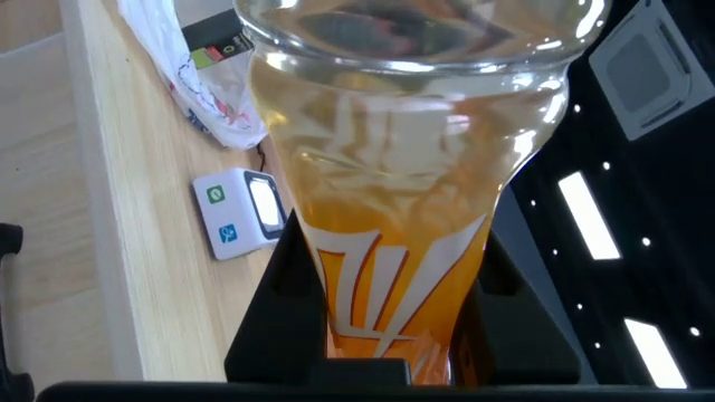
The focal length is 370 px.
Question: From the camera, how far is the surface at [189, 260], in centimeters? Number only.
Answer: 34.7

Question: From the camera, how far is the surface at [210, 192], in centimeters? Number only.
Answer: 39.7

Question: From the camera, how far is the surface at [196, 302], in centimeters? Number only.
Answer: 33.3

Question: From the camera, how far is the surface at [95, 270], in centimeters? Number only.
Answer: 26.0

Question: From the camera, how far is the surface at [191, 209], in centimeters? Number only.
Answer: 38.7

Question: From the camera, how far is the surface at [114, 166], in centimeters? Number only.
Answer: 29.2

